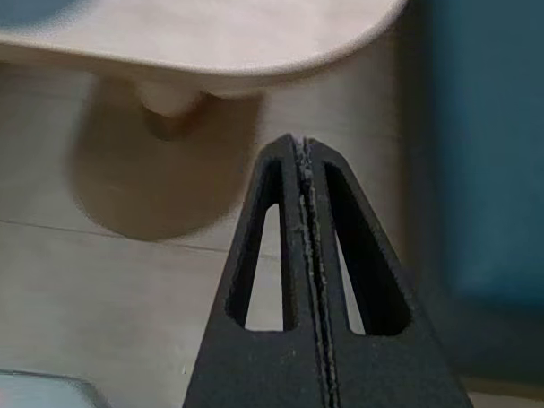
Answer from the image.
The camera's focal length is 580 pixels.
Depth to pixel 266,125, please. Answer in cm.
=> 125 cm from the camera.
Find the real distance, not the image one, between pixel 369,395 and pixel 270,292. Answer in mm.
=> Around 1010 mm, point to point.
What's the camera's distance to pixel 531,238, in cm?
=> I'd say 71 cm.
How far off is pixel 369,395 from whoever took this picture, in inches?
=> 3 in from the camera.
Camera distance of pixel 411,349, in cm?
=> Approximately 8 cm.
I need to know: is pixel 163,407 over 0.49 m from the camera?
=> yes
